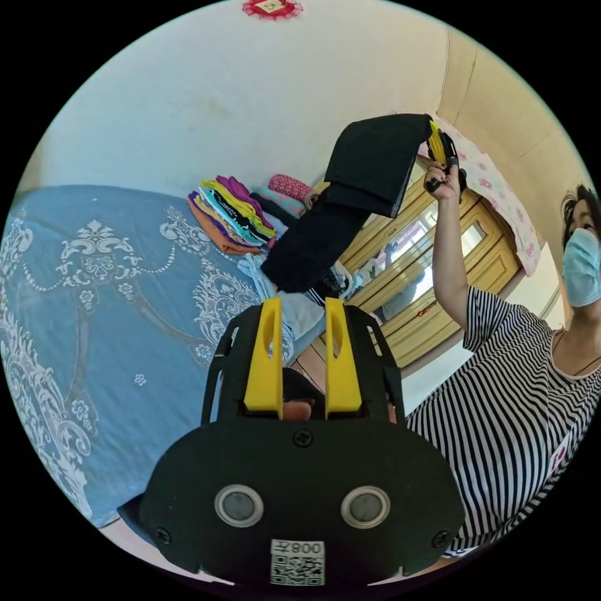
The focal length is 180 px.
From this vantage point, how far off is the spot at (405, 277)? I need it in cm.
120.5 centimeters.
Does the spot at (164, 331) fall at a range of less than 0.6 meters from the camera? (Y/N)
Y.
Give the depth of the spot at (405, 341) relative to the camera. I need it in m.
1.264 meters.
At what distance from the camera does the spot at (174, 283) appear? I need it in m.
0.393 meters.
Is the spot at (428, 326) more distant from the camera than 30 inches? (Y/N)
Y.
